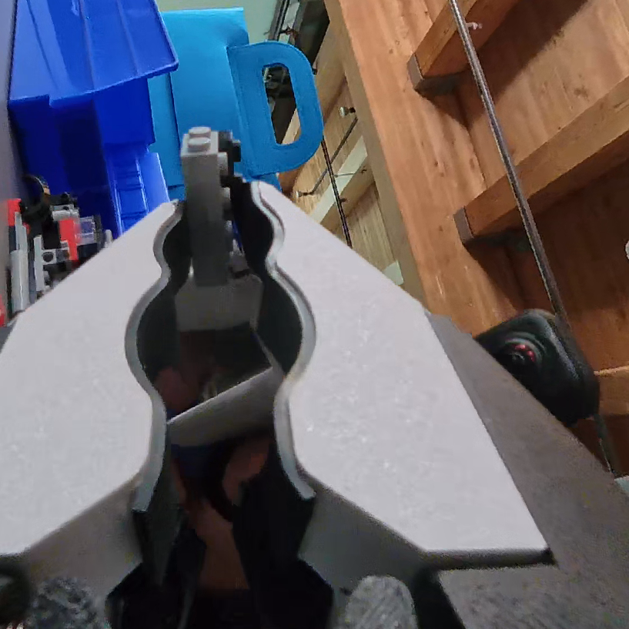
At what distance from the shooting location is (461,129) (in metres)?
4.684

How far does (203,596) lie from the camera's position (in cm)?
20.7

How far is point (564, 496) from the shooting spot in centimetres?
7.6

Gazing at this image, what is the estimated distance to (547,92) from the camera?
3820 mm

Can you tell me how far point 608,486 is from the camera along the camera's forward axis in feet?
0.257

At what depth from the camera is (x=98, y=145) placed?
1.136ft

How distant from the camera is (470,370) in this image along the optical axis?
91 mm

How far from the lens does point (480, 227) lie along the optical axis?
421.3 centimetres
